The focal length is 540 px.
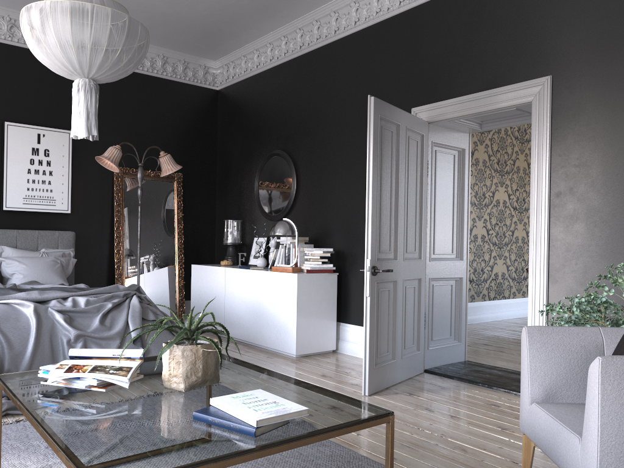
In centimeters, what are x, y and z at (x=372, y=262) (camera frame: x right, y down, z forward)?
(47, 14, 427)

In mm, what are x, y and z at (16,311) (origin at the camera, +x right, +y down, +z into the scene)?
(-2328, 527, 4260)

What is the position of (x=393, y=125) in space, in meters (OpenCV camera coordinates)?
(0.69, -1.01, 4.58)

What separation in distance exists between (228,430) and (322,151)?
15.9 feet

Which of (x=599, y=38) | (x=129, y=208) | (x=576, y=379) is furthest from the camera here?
(x=129, y=208)

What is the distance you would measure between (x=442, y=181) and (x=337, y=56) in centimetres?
197

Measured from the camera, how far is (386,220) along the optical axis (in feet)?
14.8

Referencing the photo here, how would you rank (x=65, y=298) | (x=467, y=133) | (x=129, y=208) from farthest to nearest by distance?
(x=129, y=208) → (x=467, y=133) → (x=65, y=298)

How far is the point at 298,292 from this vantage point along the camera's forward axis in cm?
559

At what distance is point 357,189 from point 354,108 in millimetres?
887

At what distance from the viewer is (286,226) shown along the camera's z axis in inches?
229

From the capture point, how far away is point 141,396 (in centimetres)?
217

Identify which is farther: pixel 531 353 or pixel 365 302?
pixel 365 302

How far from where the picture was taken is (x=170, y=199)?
774cm

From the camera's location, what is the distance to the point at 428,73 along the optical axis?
5121 millimetres

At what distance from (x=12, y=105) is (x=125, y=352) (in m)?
5.42

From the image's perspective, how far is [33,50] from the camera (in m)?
3.38

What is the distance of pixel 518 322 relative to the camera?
8684mm

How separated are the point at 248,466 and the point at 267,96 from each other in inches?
212

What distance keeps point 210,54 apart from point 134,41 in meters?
4.61

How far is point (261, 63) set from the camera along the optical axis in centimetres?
726

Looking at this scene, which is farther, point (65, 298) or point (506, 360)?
point (506, 360)

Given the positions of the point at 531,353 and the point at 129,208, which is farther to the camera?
the point at 129,208
